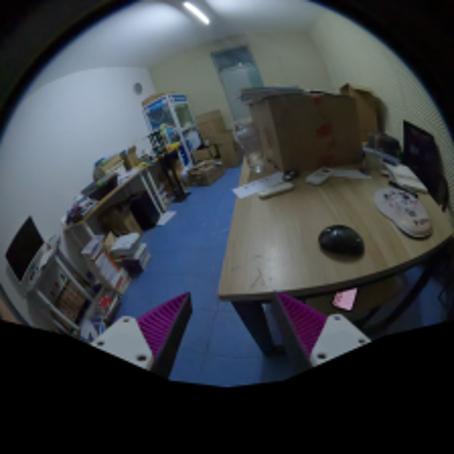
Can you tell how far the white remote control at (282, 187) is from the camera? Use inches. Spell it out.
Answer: twenty-two inches
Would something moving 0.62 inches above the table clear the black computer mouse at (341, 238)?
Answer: no
